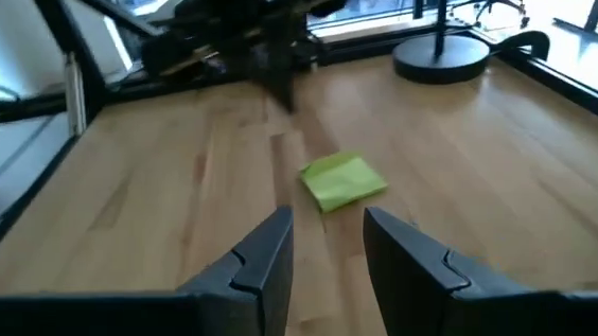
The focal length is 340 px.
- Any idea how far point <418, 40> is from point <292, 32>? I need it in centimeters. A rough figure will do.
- 44 centimetres
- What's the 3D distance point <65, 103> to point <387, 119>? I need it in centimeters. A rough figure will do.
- 60 centimetres
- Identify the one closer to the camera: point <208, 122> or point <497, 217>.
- Point <497, 217>
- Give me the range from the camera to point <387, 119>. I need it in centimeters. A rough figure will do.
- 48 centimetres
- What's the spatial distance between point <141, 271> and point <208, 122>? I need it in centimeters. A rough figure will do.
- 28 centimetres
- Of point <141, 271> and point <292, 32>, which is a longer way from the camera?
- Point <141, 271>
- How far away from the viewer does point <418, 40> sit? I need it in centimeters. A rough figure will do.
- 63 centimetres
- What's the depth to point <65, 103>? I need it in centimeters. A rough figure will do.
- 66 centimetres
